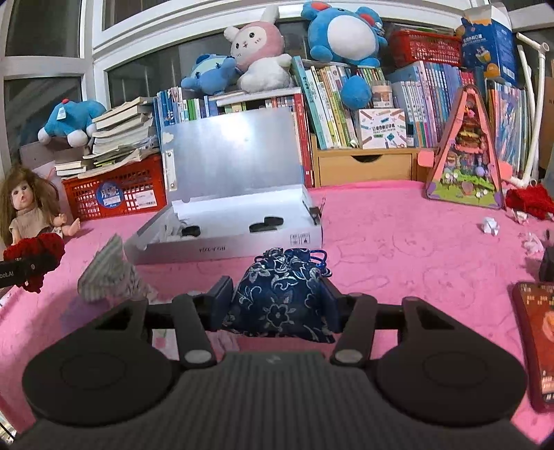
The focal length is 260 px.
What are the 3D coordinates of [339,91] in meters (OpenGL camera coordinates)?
(0.164, 0.325, -0.576)

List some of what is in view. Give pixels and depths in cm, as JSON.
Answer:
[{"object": "silky navy floral pouch", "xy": [282, 294], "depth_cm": 12.6}]

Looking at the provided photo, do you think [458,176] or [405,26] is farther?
[405,26]

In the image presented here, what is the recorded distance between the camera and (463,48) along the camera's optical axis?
45.9 centimetres

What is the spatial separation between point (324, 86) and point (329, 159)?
0.196 metres

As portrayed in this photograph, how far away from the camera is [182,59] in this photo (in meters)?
0.764

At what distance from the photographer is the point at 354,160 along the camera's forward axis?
1.878 feet

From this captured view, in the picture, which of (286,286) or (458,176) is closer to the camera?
(286,286)

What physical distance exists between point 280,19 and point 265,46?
0.525 ft

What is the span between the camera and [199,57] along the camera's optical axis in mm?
615

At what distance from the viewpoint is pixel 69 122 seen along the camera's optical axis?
1.652 feet

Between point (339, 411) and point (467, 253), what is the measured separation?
0.353 metres

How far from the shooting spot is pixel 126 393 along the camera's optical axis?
3.9cm

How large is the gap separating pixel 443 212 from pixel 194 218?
49.0cm

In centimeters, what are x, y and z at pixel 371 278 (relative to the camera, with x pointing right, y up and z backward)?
(11.2, -6.7, -27.8)

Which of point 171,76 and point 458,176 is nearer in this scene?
point 458,176

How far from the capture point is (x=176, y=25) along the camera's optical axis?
24.74 inches

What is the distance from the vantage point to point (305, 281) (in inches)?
5.20
